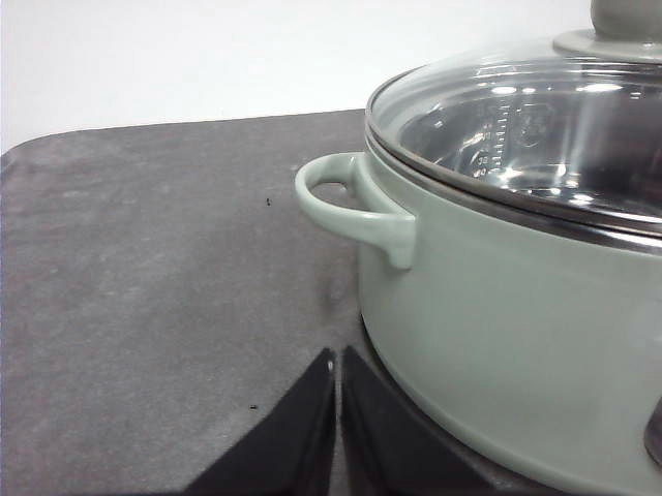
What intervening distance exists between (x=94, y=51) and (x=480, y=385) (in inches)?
26.47

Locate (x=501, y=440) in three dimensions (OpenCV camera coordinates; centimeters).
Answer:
(6.5, 8.1, 19.7)

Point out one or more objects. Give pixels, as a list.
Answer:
- side handle (352, 202)

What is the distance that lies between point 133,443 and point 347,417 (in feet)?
0.619

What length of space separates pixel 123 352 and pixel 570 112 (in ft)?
1.107

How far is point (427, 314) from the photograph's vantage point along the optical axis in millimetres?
197

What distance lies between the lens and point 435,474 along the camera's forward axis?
0.072m

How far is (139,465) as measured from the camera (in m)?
0.236

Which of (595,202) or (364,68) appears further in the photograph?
(364,68)

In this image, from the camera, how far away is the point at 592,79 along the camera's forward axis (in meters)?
0.311

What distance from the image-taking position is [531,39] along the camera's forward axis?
2.333 feet

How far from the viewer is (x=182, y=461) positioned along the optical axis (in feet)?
0.777

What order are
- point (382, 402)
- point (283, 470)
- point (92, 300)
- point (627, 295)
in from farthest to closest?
point (92, 300) > point (627, 295) > point (382, 402) > point (283, 470)

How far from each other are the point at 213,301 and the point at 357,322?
108mm

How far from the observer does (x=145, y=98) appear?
0.674 meters

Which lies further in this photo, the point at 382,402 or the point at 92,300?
the point at 92,300

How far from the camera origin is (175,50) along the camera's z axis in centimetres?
64.7

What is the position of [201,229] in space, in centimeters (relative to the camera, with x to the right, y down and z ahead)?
(-13.2, -1.6, 43.2)
